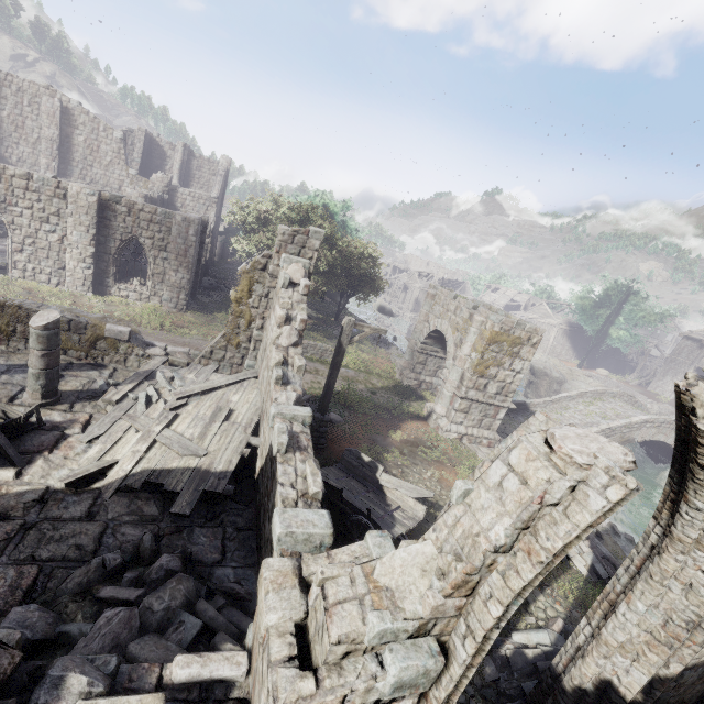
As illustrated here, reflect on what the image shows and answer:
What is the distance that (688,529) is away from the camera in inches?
159

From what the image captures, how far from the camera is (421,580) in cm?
313

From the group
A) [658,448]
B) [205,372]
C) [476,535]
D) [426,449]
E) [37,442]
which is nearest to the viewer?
[476,535]

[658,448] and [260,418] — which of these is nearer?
[260,418]

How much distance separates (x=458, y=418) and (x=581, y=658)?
11391 mm

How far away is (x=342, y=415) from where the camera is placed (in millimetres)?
15344

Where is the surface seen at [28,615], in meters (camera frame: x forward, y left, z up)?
(4.17, 3.84, -3.12)

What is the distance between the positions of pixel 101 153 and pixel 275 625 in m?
44.3

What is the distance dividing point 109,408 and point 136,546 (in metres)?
4.20

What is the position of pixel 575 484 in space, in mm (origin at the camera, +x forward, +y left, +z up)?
(2818, -1792, -1061)

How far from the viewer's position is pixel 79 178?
112ft

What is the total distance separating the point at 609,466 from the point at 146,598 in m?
5.60

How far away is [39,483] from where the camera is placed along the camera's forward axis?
21.6ft

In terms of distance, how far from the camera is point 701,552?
4039mm

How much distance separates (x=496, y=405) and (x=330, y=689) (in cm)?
1507

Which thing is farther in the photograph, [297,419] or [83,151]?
[83,151]

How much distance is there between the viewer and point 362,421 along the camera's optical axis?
50.2 feet

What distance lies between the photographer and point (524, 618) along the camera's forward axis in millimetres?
7809

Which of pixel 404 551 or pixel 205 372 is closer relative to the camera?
pixel 404 551

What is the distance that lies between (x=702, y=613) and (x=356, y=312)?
52583 millimetres

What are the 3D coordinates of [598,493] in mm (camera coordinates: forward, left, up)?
(2721, -1909, -1093)

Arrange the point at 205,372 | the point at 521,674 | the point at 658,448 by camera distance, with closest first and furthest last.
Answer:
the point at 521,674, the point at 205,372, the point at 658,448

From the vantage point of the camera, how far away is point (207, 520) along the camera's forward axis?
6.87 m
